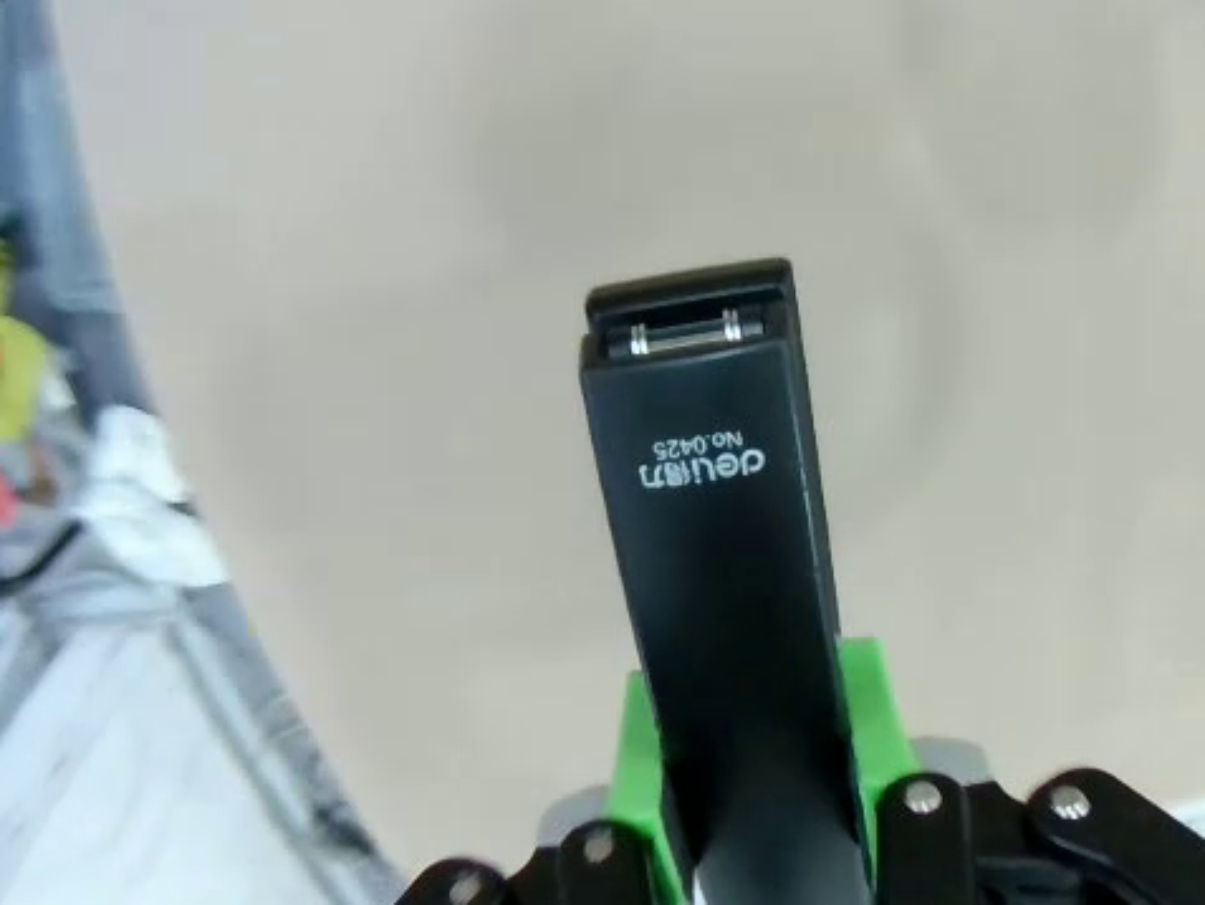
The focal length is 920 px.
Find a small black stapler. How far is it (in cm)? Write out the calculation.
Location: (711, 562)
Edges: (636, 636), (836, 605)
Apparent span = sqrt((836 - 636)^2 + (636 - 605)^2) = 202 px
Physical span: about 2.6 cm
Distance from the camera = focal length * physical span / apparent span = 920 * 2.6 / 202 = 11.8 cm
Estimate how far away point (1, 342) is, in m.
1.022
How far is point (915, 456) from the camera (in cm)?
31.4
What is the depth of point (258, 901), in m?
1.498
